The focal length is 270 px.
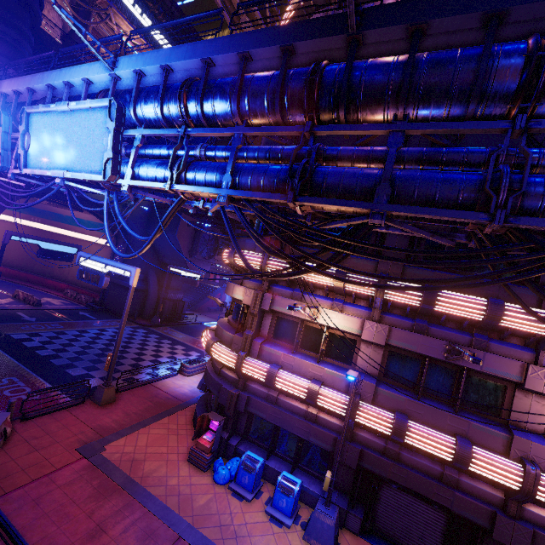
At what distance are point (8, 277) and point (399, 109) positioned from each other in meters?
51.1

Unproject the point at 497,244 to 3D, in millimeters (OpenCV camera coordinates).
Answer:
(5457, -670, 6602)

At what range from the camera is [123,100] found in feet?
37.0

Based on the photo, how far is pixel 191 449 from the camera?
37.8 feet

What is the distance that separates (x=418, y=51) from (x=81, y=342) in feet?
87.9

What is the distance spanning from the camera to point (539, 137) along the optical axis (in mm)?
9266

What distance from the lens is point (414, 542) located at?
31.9 feet

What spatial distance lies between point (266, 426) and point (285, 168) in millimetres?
11151

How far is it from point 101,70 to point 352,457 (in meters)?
18.7

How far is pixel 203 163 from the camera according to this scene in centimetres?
1024

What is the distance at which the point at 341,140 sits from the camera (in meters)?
12.1

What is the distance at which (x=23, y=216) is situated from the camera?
38438mm

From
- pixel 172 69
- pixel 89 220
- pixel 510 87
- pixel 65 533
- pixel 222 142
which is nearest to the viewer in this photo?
pixel 510 87

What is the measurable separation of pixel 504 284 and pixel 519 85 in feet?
15.2

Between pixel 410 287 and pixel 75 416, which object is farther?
pixel 75 416

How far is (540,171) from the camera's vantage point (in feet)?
22.1

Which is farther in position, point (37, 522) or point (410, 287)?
point (37, 522)

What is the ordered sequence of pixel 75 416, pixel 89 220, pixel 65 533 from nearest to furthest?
pixel 65 533 → pixel 75 416 → pixel 89 220

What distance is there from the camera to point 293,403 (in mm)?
11828

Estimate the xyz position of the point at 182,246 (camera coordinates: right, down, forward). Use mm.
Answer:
(-10488, -3032, 31812)

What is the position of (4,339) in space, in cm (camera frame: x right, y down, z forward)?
(-1886, 471, 1919)

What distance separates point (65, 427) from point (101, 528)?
5.53 meters
